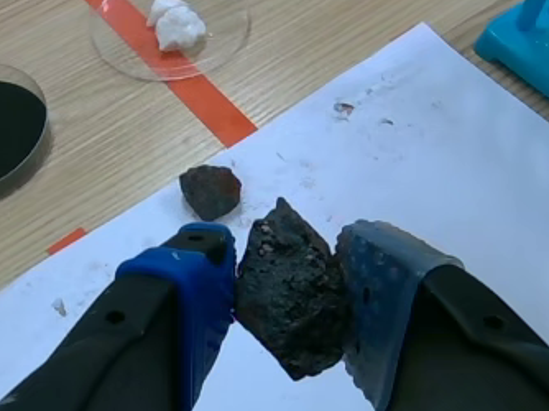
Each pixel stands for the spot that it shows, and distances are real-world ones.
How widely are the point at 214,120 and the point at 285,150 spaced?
0.137 feet

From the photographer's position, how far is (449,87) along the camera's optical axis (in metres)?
0.353

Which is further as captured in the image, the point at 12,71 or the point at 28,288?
the point at 12,71

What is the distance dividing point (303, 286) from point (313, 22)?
279 mm

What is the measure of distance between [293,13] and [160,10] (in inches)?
3.03

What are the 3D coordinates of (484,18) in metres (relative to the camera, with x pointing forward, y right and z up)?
(0.384, 0.118, 0.105)

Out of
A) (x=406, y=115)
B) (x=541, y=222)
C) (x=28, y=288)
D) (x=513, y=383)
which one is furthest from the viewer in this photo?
(x=406, y=115)

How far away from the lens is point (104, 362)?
0.281ft

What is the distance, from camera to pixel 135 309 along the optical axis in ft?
0.325

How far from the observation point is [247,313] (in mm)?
135

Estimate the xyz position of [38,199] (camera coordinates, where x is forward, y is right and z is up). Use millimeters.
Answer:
(311, -116, 3)

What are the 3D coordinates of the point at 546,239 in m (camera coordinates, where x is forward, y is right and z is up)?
(0.303, 0.123, -0.016)

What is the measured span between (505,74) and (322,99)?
0.099 meters

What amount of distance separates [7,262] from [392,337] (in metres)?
0.226

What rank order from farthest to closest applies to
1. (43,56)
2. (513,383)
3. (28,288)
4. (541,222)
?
1. (43,56)
2. (541,222)
3. (28,288)
4. (513,383)

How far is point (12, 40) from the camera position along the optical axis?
0.373 metres

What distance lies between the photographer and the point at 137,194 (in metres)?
0.314

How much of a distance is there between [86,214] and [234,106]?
98mm

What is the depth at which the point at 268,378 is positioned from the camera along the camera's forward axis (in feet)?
0.865

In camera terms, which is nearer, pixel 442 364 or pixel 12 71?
pixel 442 364

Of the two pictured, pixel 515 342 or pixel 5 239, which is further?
pixel 5 239

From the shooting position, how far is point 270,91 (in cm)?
35.2

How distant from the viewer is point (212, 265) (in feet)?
0.402
